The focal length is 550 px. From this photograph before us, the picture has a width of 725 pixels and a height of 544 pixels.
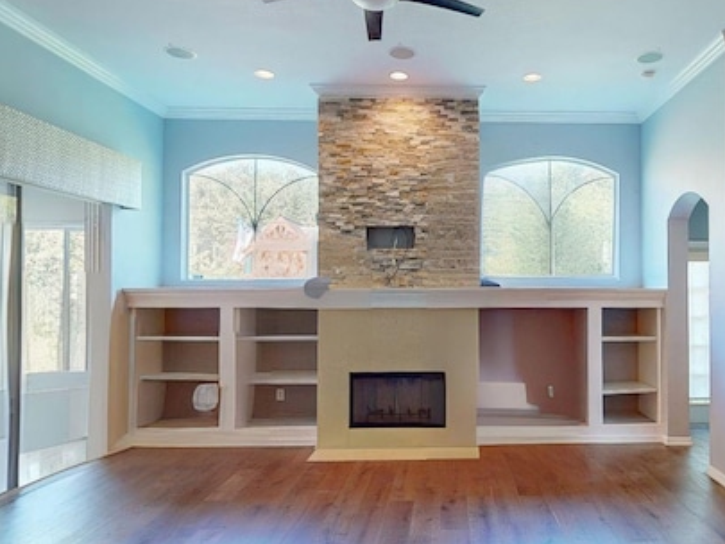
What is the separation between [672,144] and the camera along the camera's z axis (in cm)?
473

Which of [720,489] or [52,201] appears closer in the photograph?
[720,489]

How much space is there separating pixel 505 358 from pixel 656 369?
1.45 meters

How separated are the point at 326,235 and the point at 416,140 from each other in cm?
125

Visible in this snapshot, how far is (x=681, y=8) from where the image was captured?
337 cm

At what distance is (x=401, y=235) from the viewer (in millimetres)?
5340

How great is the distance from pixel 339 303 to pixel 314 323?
856mm

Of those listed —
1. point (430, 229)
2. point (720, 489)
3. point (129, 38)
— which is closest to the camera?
point (720, 489)

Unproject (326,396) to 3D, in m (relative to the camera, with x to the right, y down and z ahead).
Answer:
(-0.29, 1.09, 4.89)

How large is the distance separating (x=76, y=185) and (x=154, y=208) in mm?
1462

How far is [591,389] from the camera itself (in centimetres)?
486

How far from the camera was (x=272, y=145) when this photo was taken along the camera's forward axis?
600 cm

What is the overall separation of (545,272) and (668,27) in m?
2.72

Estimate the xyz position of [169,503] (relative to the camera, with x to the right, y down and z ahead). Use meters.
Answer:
(-1.25, 1.53, 3.78)

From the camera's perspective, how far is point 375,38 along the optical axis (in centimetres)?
333

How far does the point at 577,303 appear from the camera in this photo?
15.8ft

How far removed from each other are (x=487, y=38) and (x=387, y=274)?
2.27 meters

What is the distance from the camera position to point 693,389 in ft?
17.7

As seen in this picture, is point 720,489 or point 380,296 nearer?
point 720,489

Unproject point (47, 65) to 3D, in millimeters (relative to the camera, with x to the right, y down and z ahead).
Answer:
(-2265, -1505, 4313)

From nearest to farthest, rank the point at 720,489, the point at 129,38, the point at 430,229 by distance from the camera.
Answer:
the point at 720,489 < the point at 129,38 < the point at 430,229

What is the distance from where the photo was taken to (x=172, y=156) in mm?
6065

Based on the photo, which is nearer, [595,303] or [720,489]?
[720,489]
